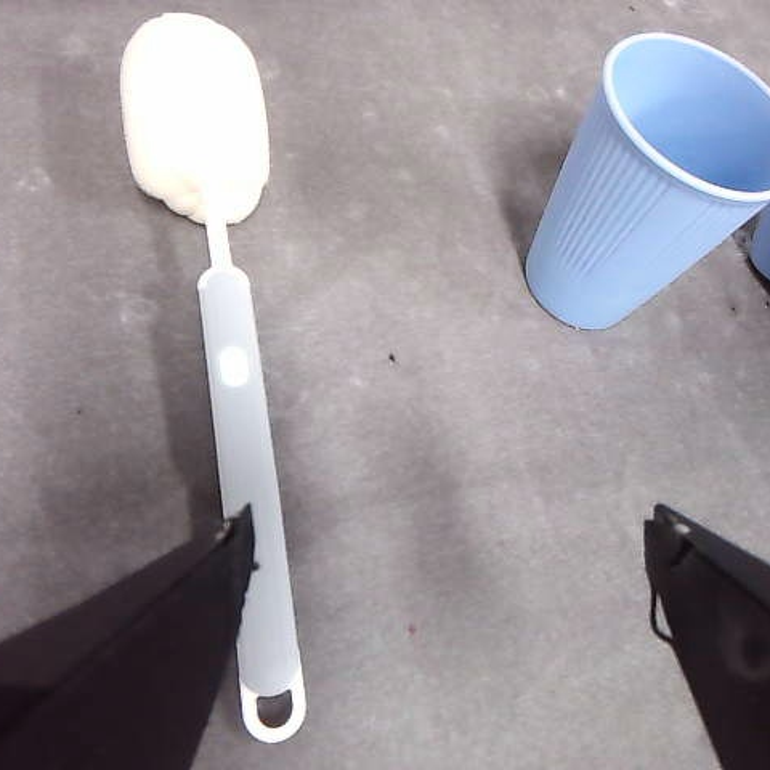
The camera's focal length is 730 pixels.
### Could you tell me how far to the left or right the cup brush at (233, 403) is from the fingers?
Probably 7.6 centimetres to the left.

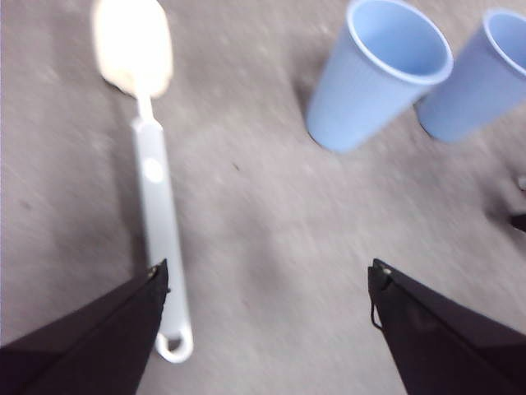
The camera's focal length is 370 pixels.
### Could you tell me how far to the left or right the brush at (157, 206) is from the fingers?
Probably 7.4 centimetres to the left.

